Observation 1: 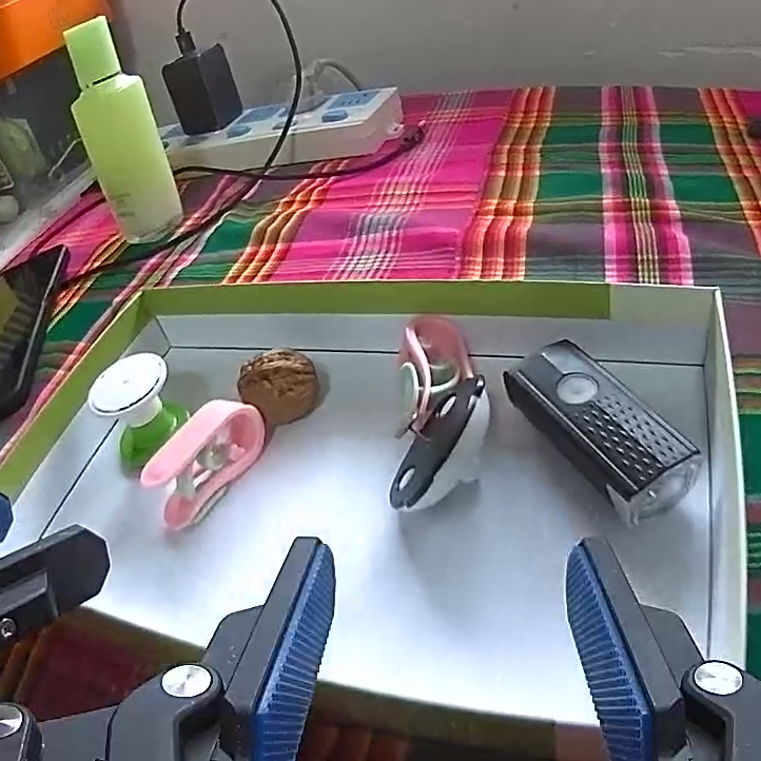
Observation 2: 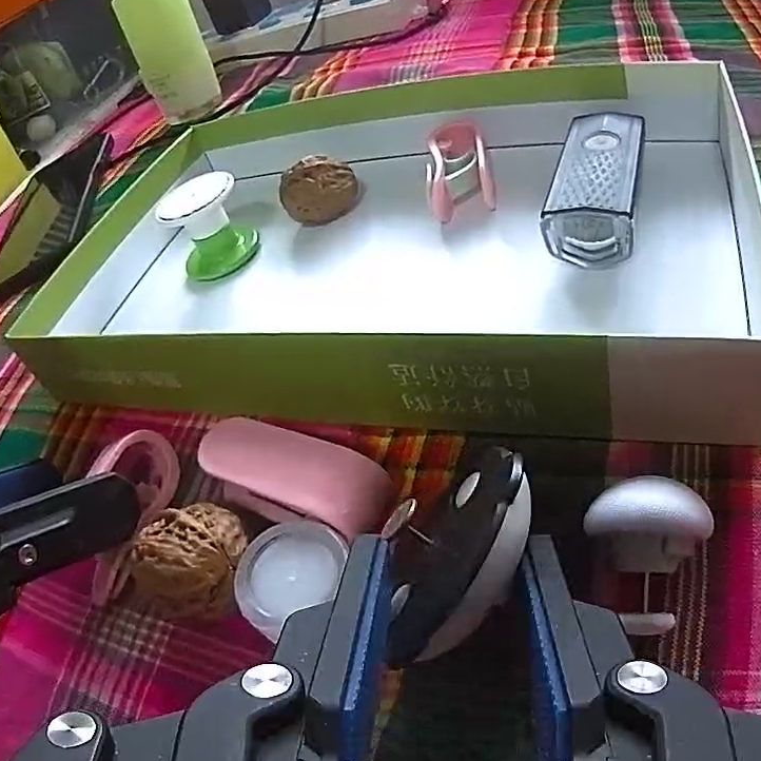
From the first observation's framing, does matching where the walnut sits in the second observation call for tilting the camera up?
No.

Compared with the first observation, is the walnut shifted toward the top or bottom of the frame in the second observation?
Top.

